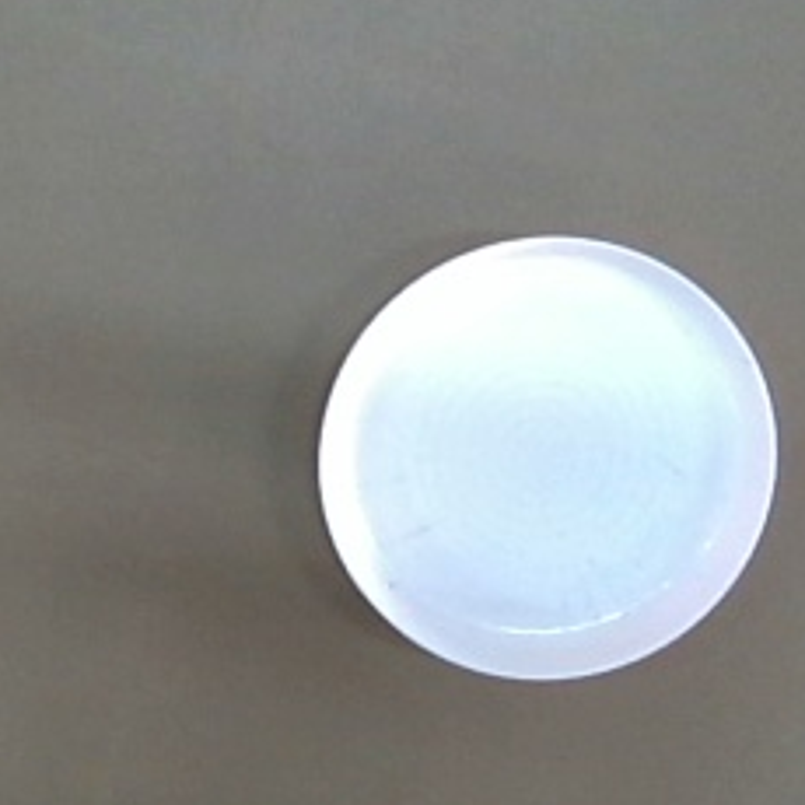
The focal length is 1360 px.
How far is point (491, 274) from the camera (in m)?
0.549
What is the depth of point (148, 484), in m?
0.576
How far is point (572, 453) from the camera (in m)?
0.564
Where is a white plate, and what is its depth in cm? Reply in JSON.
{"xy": [544, 470], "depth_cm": 56.5}
